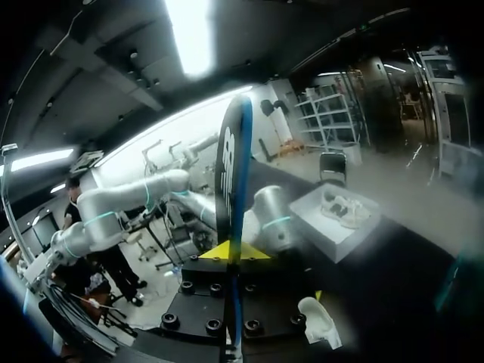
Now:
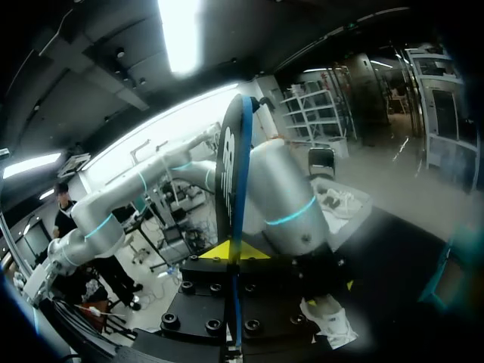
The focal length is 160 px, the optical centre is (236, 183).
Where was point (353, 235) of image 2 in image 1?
[359, 246]
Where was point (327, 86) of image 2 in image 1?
[340, 90]
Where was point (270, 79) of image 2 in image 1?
[284, 82]
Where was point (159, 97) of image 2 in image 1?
[174, 98]
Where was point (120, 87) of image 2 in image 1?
[134, 87]
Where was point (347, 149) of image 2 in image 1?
[360, 155]
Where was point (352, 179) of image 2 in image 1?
[363, 186]
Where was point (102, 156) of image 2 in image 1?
[115, 154]
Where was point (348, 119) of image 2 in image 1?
[361, 124]
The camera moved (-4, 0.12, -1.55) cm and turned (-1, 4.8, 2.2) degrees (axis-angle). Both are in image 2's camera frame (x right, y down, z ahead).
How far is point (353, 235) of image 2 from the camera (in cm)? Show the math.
In image 1: (359, 246)
Lens distortion: too large to triangulate
Depth by eye ≈ 49.5 cm
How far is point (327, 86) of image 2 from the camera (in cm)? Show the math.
In image 1: (340, 90)
Lens distortion: too large to triangulate
Depth by eye ≈ 246.2 cm
